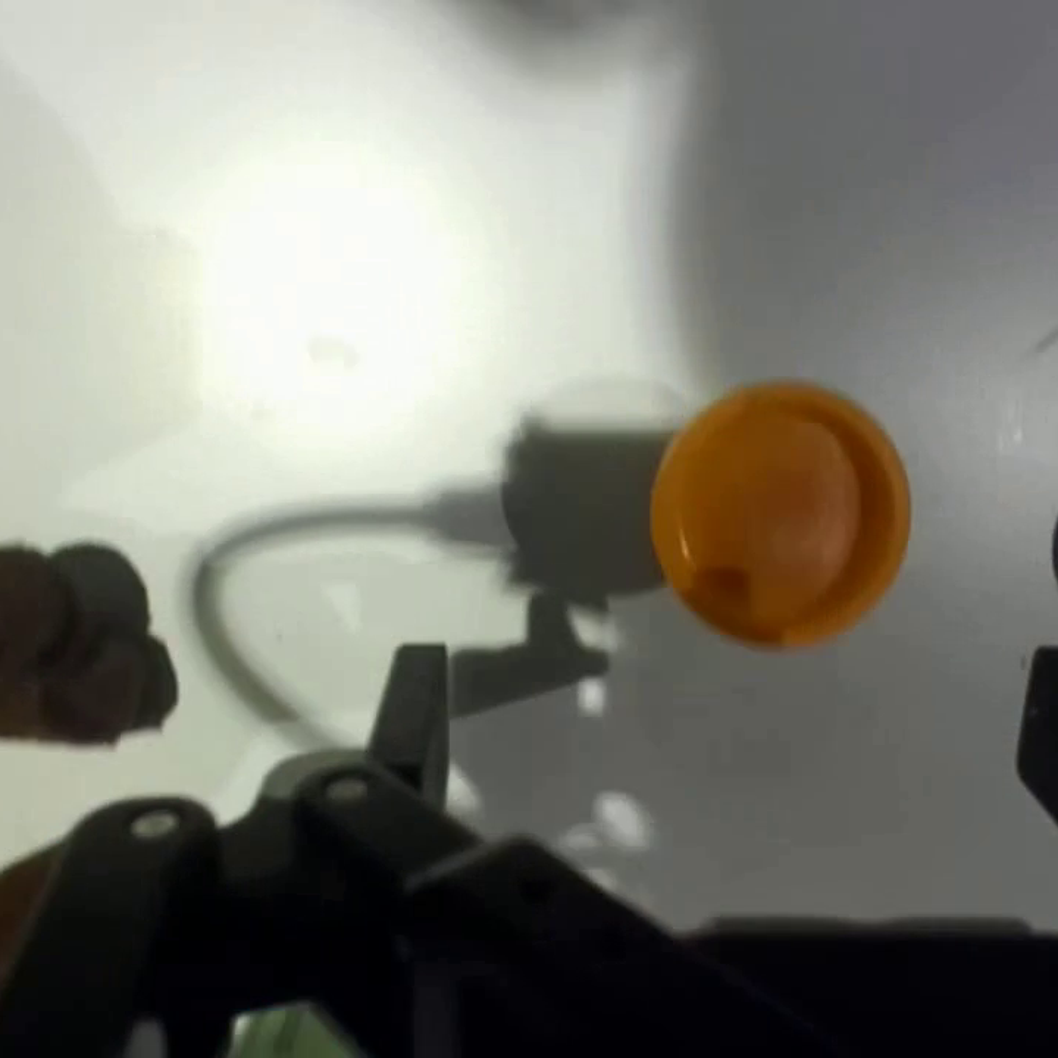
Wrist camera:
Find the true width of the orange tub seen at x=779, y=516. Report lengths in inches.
2.0 in
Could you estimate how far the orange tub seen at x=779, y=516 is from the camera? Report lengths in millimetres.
211 mm
